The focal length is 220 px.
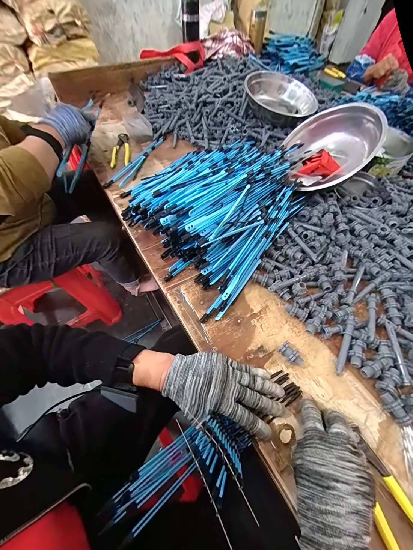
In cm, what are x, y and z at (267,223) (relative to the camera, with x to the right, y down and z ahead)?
(12.3, -10.4, 44.1)

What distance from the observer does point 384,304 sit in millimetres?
393

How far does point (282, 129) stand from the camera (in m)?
0.674

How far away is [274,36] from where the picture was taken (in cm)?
100.7

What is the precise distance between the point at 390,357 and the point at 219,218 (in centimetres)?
34.8

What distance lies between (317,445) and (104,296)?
1108 mm

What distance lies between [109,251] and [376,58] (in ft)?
5.324

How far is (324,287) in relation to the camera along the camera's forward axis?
1.299ft

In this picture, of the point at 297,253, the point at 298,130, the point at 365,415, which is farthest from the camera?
the point at 298,130

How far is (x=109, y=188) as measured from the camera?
1.874 feet

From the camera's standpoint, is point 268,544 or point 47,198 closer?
point 268,544

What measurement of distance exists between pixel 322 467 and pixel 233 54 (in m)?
1.246

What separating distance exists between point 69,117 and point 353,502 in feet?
2.579

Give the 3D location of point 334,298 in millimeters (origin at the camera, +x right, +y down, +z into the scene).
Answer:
(225, 40, 386)

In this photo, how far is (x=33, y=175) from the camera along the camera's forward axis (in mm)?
465

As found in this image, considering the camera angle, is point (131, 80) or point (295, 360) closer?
point (295, 360)

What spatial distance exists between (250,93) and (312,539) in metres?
0.958

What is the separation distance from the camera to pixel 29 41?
137.1cm

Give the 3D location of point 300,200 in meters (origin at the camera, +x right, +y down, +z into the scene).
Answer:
(0.209, -0.166, 0.492)

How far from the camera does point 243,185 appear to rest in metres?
0.423

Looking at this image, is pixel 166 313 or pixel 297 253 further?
pixel 166 313

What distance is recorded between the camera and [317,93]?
0.861 m

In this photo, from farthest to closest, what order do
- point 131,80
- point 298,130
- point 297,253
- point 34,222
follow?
point 131,80 → point 34,222 → point 298,130 → point 297,253
